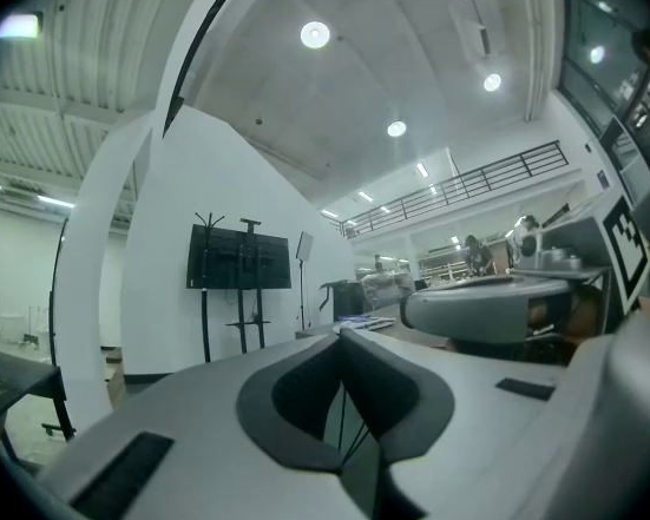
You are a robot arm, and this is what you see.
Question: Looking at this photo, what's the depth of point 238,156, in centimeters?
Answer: About 231.7 centimeters

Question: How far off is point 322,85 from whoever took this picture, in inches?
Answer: About 130.6 inches

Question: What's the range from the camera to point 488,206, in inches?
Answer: About 137.0 inches

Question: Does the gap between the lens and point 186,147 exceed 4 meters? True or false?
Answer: False

